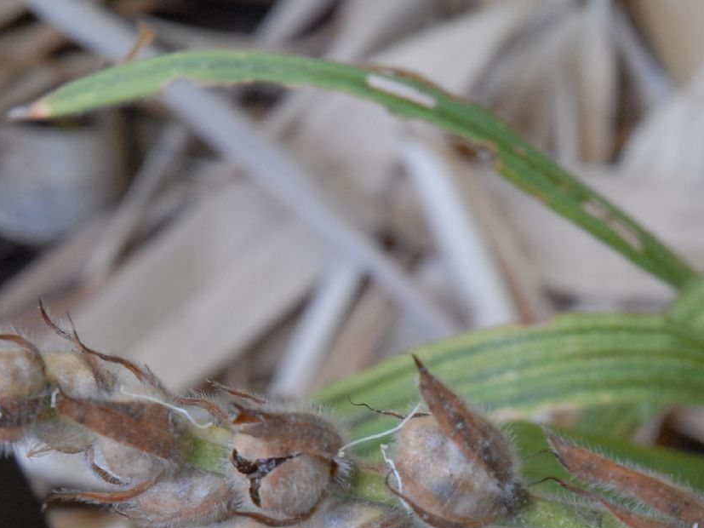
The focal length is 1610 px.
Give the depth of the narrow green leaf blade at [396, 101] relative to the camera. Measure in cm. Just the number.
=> 13.1
